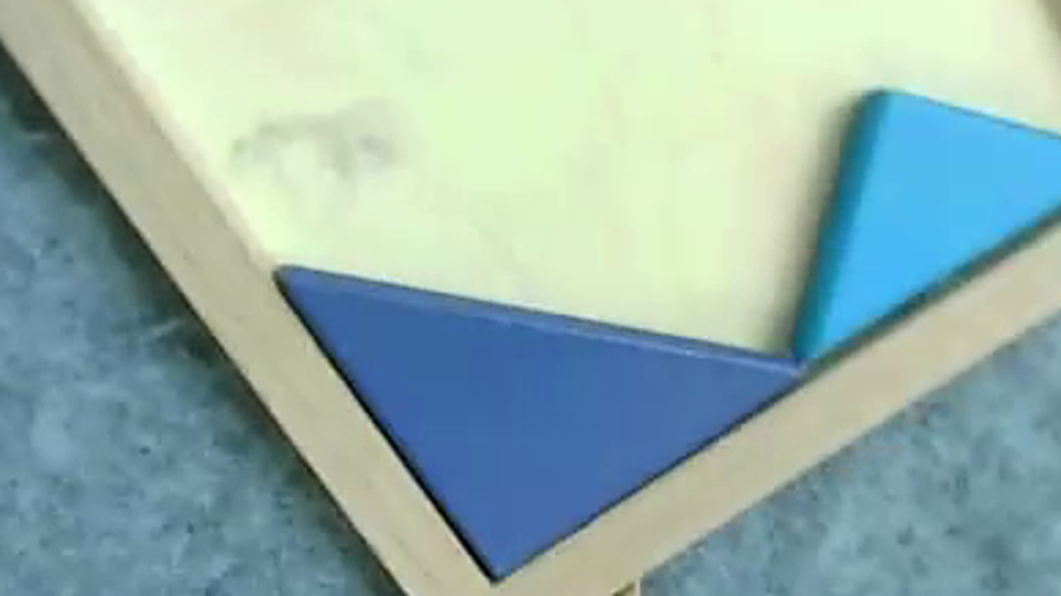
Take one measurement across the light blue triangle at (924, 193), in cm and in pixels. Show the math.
True size ≈ 2.7 cm
Edge pixels: (865, 94), (970, 270)
Size in pixels = √((970 - 865)² + (270 - 94)²) = 205 px
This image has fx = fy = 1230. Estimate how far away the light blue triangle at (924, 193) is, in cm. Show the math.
Depth = focal length · true size / size in pixels = 1230 · 2.7 / 205 = 16.2 cm
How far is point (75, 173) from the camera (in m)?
0.15
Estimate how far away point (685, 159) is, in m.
0.16
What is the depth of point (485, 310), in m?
0.15
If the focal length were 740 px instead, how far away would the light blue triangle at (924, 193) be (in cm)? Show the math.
Depth = focal length · true size / size in pixels = 740 · 2.7 / 205 = 9.7 cm
